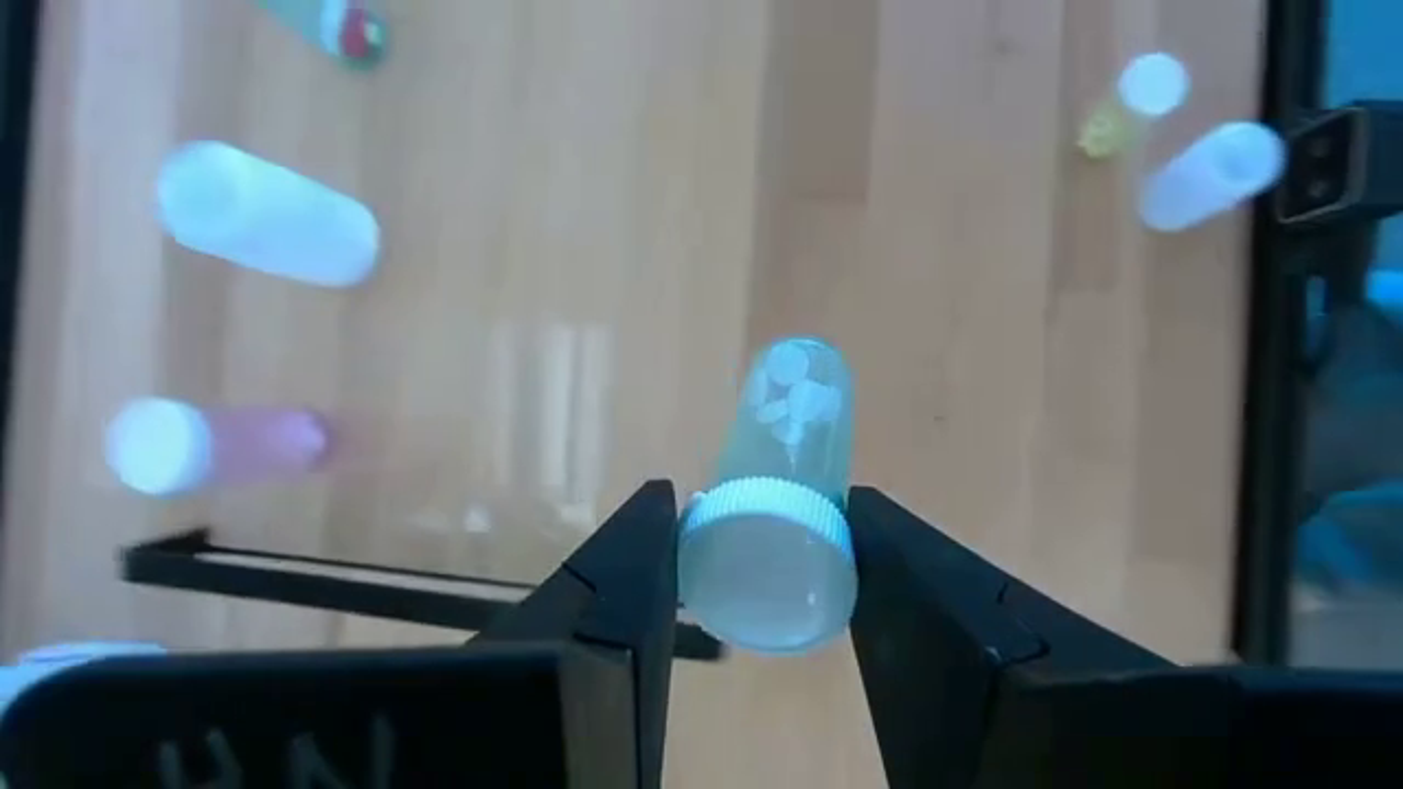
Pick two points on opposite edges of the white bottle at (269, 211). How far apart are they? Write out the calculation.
Real span ≈ 3.2 cm
Edge pixels: (248, 266), (286, 168)
Apparent span = √((286 - 248)² + (266 - 168)²) = 105 px
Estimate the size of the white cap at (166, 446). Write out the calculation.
Real span ≈ 3.0 cm
Edge pixels: (106, 446), (211, 446)
Apparent span = 211 - 106 = 105 px
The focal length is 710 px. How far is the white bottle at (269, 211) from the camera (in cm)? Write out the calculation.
Distance = focal length × real span / apparent span = 710 × 3.2 / 105 = 21.6 cm
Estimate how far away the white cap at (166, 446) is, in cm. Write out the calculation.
Distance = focal length × real span / apparent span = 710 × 3.0 / 105 = 20.3 cm
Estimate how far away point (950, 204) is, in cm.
37.1
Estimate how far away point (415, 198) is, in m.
0.255
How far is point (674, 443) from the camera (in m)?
0.240
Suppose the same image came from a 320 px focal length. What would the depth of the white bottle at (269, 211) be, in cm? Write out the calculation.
Distance = focal length × real span / apparent span = 320 × 3.2 / 105 = 9.8 cm
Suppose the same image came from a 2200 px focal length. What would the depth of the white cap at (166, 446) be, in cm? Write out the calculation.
Distance = focal length × real span / apparent span = 2200 × 3.0 / 105 = 62.9 cm
